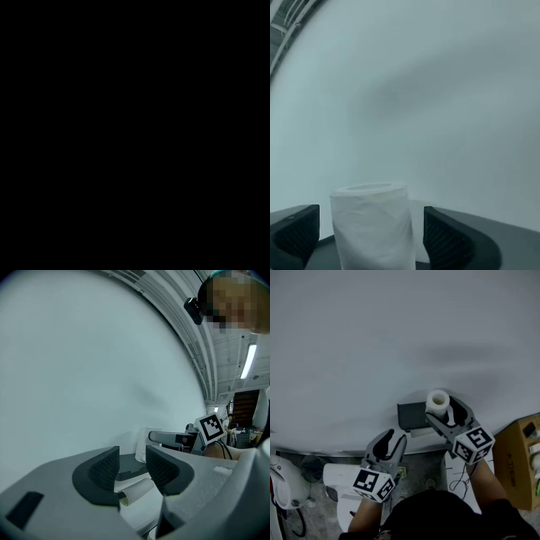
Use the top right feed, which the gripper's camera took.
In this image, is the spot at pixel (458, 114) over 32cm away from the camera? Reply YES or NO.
NO
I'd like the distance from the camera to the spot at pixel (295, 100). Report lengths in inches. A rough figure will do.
It's about 14in away.
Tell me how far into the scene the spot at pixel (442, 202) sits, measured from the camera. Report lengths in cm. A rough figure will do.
13cm or so.
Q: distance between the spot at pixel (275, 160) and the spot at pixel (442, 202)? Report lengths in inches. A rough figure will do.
Roughly 27in in a straight line.
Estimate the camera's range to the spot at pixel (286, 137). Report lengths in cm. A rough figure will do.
Its depth is about 35cm.
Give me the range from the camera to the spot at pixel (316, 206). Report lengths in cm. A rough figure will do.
Maybe 7cm.
